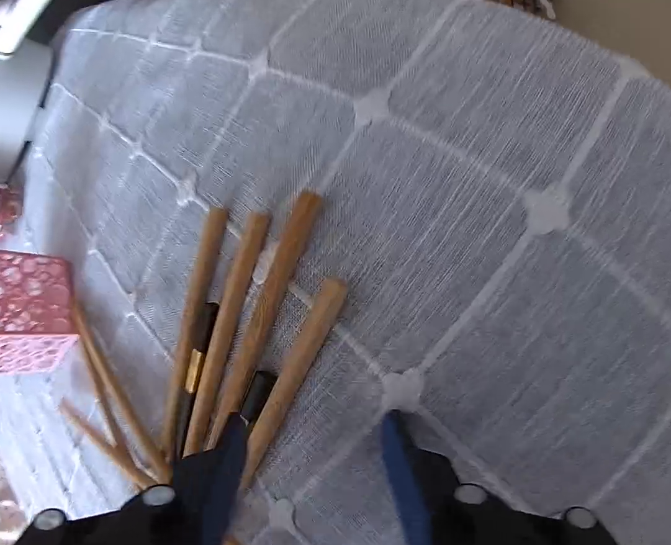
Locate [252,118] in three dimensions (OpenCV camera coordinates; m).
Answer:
(-0.036, -0.071, 0.161)

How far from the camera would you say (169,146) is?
0.191 m

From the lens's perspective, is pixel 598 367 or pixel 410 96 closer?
pixel 598 367

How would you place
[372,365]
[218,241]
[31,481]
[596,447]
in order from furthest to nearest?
1. [31,481]
2. [218,241]
3. [372,365]
4. [596,447]

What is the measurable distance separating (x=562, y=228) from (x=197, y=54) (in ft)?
0.688

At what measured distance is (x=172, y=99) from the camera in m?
0.197

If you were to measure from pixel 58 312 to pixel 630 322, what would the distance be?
304 mm

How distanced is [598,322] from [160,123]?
0.232m

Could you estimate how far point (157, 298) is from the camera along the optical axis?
0.181 metres

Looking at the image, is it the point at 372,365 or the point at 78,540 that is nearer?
the point at 78,540

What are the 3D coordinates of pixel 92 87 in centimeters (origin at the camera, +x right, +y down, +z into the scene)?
(-20.8, -17.4, 26.0)

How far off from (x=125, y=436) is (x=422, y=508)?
0.191 metres

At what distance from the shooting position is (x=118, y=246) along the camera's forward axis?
20.6 cm

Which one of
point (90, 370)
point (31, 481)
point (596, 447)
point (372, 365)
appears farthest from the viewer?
point (31, 481)

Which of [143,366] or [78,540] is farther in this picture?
[143,366]

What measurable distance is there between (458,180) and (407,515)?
96 millimetres

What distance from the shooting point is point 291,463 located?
130 mm

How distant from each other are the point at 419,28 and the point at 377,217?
0.082 metres

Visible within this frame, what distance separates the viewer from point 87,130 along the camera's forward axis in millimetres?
252

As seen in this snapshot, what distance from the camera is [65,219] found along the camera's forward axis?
0.251 m

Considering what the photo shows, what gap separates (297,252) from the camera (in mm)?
139

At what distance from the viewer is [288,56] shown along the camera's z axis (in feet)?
0.511

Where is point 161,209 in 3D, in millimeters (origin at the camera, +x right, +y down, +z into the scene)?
(-91, -36, 187)
